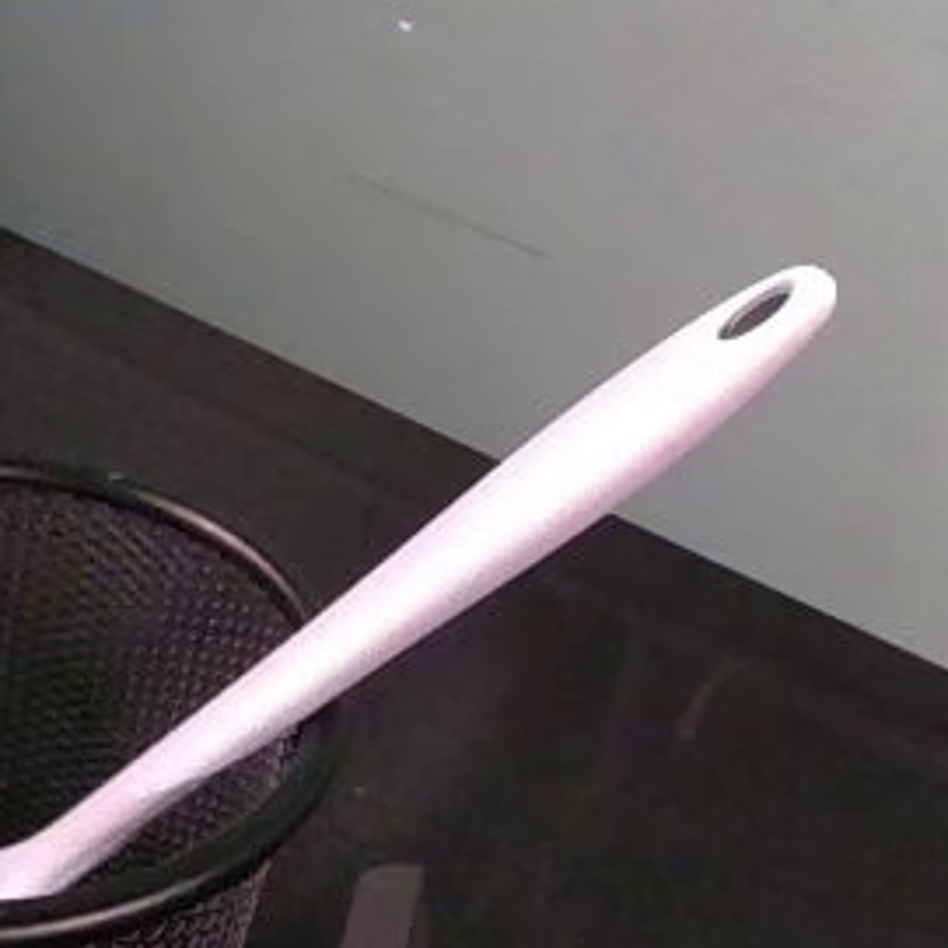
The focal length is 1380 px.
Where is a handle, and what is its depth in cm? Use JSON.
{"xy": [655, 411], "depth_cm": 16.6}
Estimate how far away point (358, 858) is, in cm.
29.5
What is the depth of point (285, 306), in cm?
82.8
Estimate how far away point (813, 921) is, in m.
0.317
